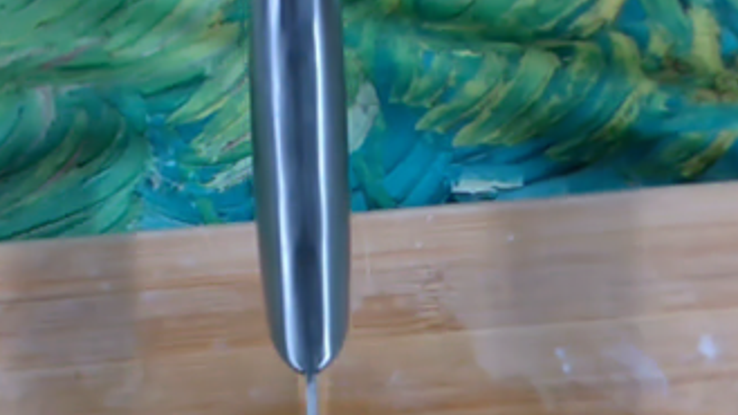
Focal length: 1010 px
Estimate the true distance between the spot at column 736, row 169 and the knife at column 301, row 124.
Around 19.2cm.

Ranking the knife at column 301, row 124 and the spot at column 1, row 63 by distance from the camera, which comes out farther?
The spot at column 1, row 63 is the farther one.

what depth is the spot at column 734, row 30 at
The spot at column 734, row 30 sits about 35.1cm away.

